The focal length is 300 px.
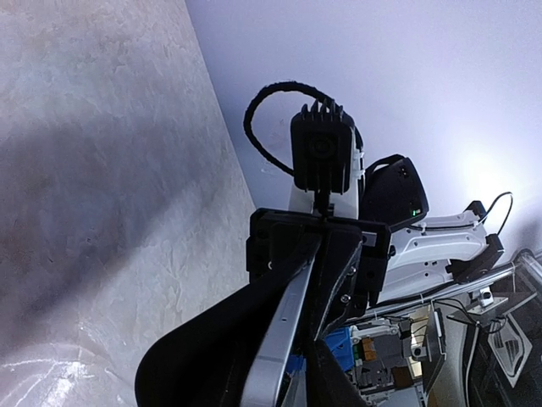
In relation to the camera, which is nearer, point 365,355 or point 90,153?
point 90,153

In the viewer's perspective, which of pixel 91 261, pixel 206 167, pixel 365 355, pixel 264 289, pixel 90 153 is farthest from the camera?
pixel 365 355

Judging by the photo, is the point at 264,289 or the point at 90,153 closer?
the point at 264,289

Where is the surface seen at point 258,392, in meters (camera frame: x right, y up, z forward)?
(-0.003, -0.044, 0.060)

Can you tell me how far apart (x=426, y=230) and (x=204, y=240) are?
0.940 ft

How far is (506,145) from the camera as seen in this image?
0.598 meters

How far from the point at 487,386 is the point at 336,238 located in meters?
5.194

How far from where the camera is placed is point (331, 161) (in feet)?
0.551

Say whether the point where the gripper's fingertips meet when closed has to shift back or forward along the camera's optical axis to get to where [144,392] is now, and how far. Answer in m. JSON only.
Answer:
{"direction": "back", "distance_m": 0.037}

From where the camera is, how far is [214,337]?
0.072m

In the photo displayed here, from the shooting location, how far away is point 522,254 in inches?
27.14

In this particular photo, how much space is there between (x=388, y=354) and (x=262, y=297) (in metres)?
4.204

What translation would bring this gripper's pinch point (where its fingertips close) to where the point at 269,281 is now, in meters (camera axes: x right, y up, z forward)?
(-0.002, 0.024, 0.007)

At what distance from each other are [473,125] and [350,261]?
654 millimetres

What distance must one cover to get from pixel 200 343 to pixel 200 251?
0.914ft

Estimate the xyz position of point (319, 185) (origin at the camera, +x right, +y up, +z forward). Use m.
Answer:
(0.029, 0.011, 0.180)

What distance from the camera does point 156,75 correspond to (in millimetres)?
324

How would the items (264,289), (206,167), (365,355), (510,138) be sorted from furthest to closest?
(365,355), (510,138), (206,167), (264,289)

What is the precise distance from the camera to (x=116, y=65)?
24.3 centimetres

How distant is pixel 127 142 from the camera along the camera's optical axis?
0.245m

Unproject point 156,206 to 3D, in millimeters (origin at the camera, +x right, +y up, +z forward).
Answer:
(-110, -3, 272)

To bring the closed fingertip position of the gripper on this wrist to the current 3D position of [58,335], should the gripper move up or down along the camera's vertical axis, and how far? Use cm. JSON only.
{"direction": "down", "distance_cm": 2.3}

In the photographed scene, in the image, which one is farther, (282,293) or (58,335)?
(58,335)

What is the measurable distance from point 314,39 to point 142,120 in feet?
1.470

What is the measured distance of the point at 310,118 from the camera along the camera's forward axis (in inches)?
6.13

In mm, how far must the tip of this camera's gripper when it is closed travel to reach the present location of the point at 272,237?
105

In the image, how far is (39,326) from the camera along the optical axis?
11.6cm
